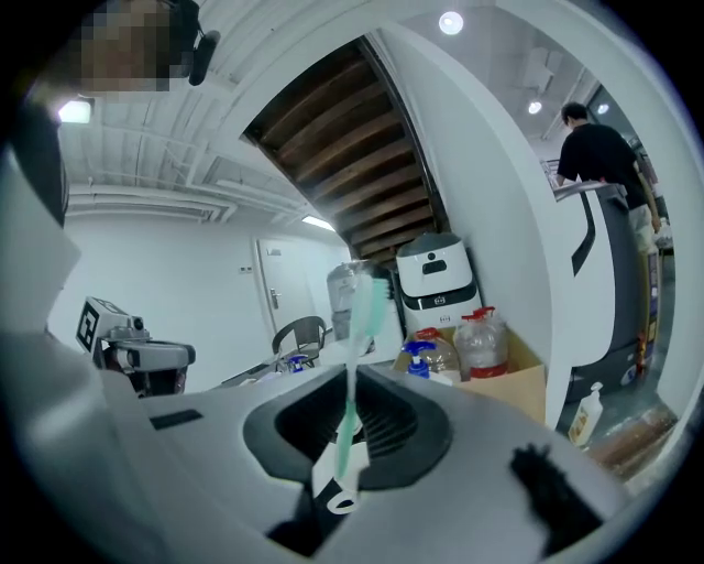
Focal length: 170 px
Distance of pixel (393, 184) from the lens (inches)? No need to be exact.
61 inches

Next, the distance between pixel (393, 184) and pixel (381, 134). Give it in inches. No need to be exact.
20 inches

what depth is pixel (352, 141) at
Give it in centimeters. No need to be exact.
122 centimeters

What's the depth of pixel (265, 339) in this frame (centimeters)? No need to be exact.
221 centimeters

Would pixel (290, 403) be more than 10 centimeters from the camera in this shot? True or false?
false

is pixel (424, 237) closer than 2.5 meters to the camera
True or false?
true

